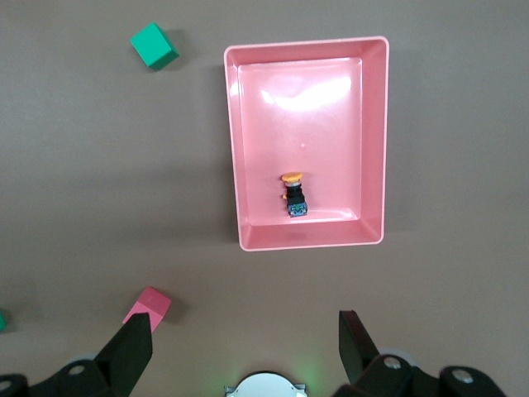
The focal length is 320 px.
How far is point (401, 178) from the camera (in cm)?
60.7
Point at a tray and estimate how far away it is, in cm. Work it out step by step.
Location: (376, 140)
Edges: (305, 42), (318, 247)
Size in the image = sqrt((318 - 305)^2 + (247 - 42)^2) = 205 px
Real size: about 32.4 cm
Distance from the camera = focal length * real size / size in the image = 320 * 32.4 / 205 = 50.6 cm
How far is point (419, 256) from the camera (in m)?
0.648
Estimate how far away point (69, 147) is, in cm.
59.6
